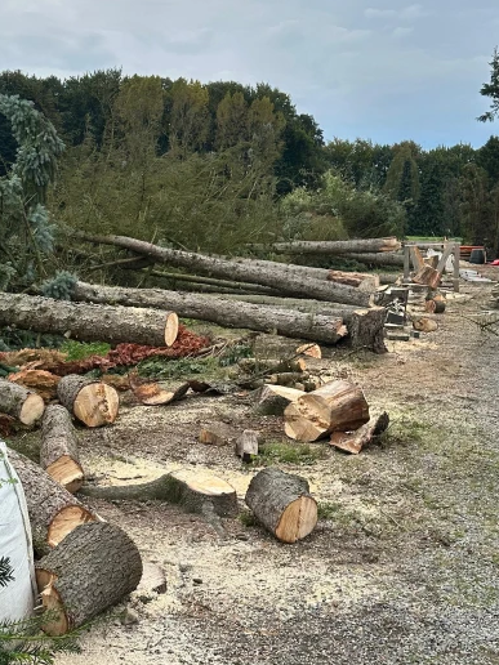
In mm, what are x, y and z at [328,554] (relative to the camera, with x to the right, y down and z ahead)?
(498, 1424, 5225)

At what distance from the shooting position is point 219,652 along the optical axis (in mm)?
3984

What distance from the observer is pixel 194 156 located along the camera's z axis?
18607mm

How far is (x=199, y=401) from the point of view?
346 inches

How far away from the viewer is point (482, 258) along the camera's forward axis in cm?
2860

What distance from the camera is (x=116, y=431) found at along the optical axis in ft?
25.3

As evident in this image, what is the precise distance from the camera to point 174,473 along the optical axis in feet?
19.5

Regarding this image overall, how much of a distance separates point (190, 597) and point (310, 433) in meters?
3.14

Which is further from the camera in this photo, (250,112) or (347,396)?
(250,112)

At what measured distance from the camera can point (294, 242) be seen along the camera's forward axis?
76.3 ft

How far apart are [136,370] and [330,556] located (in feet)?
16.3

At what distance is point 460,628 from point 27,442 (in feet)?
13.9

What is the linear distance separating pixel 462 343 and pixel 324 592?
358 inches

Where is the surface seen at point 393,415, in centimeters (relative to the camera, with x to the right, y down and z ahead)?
(149, 86, 854)

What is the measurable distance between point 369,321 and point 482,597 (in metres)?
7.31

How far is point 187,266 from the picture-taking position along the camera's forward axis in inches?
581

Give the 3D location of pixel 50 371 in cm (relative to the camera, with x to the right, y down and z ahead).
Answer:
(-232, 46, 935)

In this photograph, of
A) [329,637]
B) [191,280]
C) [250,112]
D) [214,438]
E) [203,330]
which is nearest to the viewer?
[329,637]

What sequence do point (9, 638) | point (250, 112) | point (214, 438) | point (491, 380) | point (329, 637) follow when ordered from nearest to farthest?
point (9, 638) < point (329, 637) < point (214, 438) < point (491, 380) < point (250, 112)

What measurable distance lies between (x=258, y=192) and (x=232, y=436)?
14.5 metres

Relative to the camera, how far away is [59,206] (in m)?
15.0

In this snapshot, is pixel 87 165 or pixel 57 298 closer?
pixel 57 298
